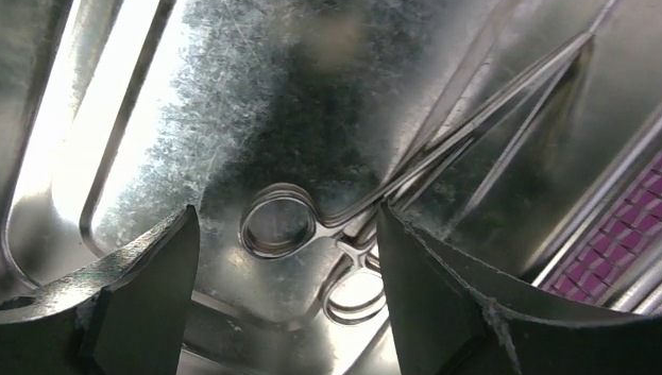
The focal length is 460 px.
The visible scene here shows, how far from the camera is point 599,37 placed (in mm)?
142

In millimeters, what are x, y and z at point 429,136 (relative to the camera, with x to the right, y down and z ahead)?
(32, -17, 153)

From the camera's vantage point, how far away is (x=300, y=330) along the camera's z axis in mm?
185

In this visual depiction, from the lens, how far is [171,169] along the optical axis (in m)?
0.152

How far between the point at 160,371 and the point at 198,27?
0.095 metres

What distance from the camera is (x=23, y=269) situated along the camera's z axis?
165mm

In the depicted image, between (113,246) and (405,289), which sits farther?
(113,246)

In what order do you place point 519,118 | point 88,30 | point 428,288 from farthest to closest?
1. point 519,118
2. point 88,30
3. point 428,288

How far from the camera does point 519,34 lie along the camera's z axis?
0.142m

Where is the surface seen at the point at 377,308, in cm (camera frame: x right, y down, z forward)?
(1.8, 4.7, 18.2)

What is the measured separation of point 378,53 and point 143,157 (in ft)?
0.276

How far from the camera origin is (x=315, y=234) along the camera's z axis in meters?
0.166

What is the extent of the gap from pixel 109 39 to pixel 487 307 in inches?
4.98

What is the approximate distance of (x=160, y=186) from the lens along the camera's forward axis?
0.154 meters

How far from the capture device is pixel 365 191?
0.526 ft

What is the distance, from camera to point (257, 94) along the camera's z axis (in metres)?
0.143

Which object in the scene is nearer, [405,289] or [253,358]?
[405,289]

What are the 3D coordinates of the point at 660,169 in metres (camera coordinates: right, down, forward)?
(0.073, -0.004, 0.108)

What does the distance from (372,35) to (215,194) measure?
7.4 centimetres

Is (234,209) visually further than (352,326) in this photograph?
No

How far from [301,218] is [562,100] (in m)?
0.093

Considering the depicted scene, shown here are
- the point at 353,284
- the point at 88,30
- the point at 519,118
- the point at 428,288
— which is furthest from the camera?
the point at 353,284

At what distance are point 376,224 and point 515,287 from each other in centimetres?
7.7
